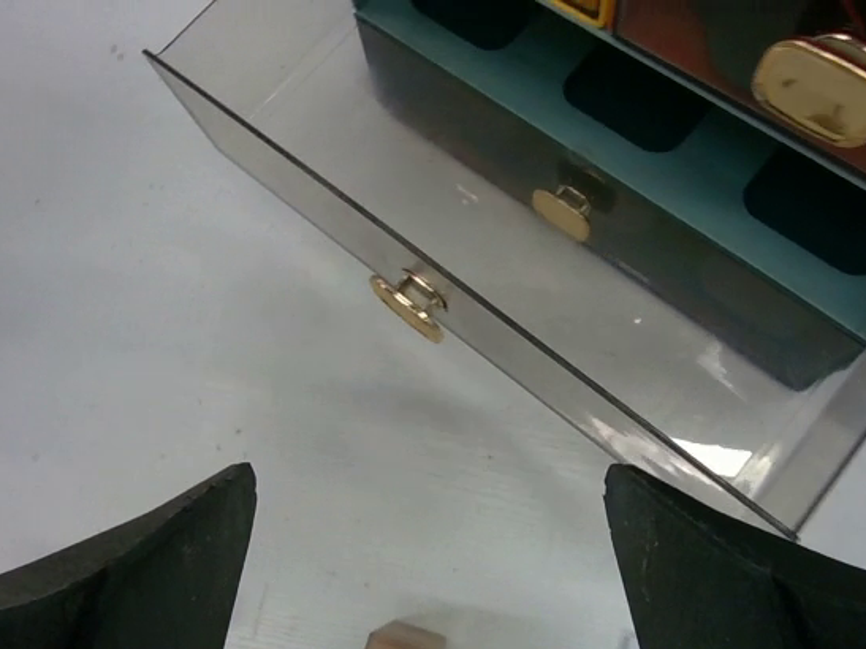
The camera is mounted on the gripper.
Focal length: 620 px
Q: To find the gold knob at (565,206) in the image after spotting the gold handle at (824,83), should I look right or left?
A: left
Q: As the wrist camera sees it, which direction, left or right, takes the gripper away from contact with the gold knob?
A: left
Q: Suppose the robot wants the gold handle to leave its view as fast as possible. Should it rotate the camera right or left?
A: left
